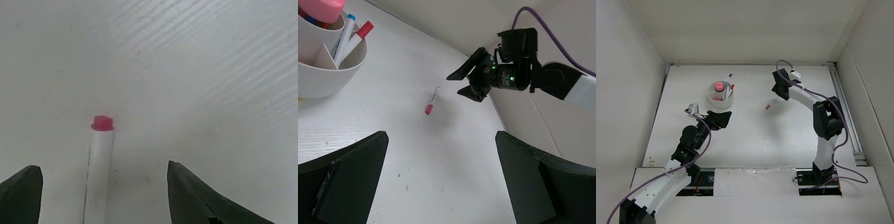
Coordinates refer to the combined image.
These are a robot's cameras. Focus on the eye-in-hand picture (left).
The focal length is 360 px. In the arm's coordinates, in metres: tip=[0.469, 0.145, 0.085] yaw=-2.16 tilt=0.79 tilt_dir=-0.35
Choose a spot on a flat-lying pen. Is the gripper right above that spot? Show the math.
Flat-lying pen: at (94, 214)
Spot straight below the gripper: (132, 146)
Offset right in the image ≈ -0.025 m
Offset up in the image ≈ -0.044 m
Image right, in the arm's axes = (cos(yaw), sin(yaw)) = (cos(-2.16), sin(-2.16)) = (-0.556, -0.831)
Image up, in the arm's axes = (-sin(yaw), cos(yaw)) = (0.831, -0.556)
Move = offset right · image right + offset up · image up = -0.025 · (-0.556, -0.831) + (-0.044) · (0.831, -0.556) = (-0.023, 0.045) m
New position = tip + move = (0.469, 0.145) + (-0.023, 0.045) = (0.446, 0.190) m
Distance to move = √((-0.023)² + 0.045²) = 0.051 m
Lined up (within 0.02 m)? 0.051 ≥ 0.02, so no
